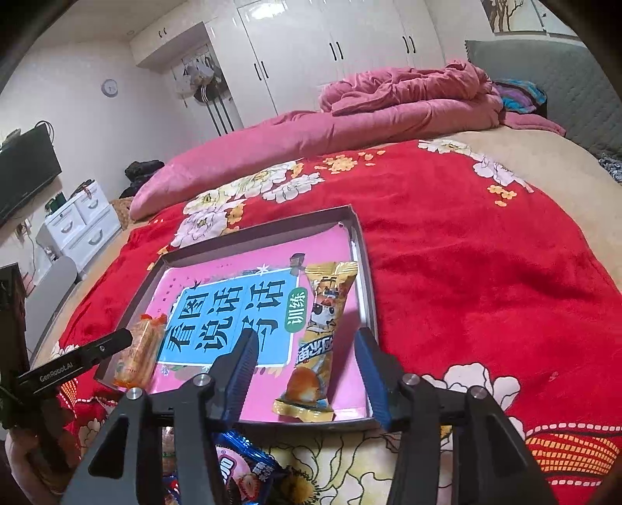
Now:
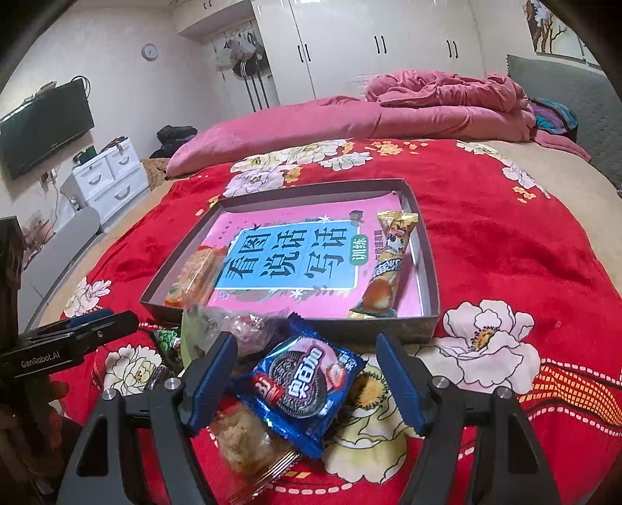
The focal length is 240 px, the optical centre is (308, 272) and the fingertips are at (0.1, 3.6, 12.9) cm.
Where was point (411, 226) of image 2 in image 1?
[348, 282]
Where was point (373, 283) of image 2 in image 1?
[296, 371]
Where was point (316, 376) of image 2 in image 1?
[229, 486]
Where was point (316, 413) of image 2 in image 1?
out of view
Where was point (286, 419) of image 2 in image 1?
out of view
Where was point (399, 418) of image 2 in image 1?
out of view
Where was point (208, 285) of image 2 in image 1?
[150, 360]
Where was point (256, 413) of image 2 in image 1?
out of view
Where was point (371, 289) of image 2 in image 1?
[294, 378]
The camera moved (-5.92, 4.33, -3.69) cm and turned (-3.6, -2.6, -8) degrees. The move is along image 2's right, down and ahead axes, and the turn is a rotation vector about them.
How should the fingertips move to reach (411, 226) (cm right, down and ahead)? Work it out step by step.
Same point in image 1: (348, 282)
Lens distortion: too large to triangulate
Estimated depth ≈ 20.4 cm
Right of the camera ≈ 9.6 cm
Down from the camera ≈ -4.2 cm
From the fingertips = (right, down, depth) − fingertips = (9.6, -4.2, 20.4) − (0.1, 3.6, 12.9) = (9.5, -7.8, 7.5) cm
Is that point where the fingertips would close? no
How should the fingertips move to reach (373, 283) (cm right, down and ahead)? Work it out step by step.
Same point in image 1: (296, 371)
Lens distortion: small
Without the rotation = (296, 371) rotated by (3.6, 2.6, 8) degrees = (295, 352)
Shift in x = 295 − 373 = -78 px
Pixels from centre = 295 − 308 = -13 px
Depth = (focal length × move right − pixels from centre × move ahead) ÷ shift = (240 × (-5.92) − (-13) × (-3.69)) ÷ (-78) = (-1420.8 − 47.97) ÷ (-78) = -1468.77 ÷ (-78) = 18.8 cm
Right of the camera ≈ 5.3 cm
Down from the camera ≈ 0.9 cm
From the fingertips = (right, down, depth) − fingertips = (5.3, 0.9, 18.8) − (0.1, 3.6, 12.9) = (5.2, -2.7, 5.9) cm
Is that point where the fingertips would close? no
